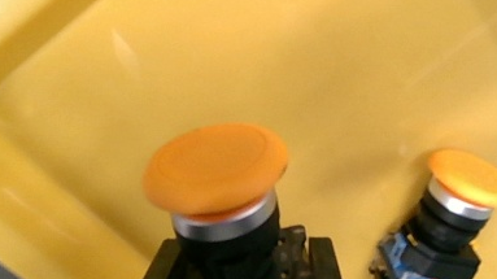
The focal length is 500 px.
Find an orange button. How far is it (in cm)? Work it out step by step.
Pixel: (216, 169)
Edge pixels: (144, 180), (287, 159)
Apparent span = √((287 - 144)² + (180 - 159)²) = 145 px
Physical span ≈ 4.0 cm
Depth = focal length × physical span / apparent span = 500 × 4.0 / 145 = 13.8 cm
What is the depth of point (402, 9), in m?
0.207
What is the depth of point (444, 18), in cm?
21.1
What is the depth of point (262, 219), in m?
0.131
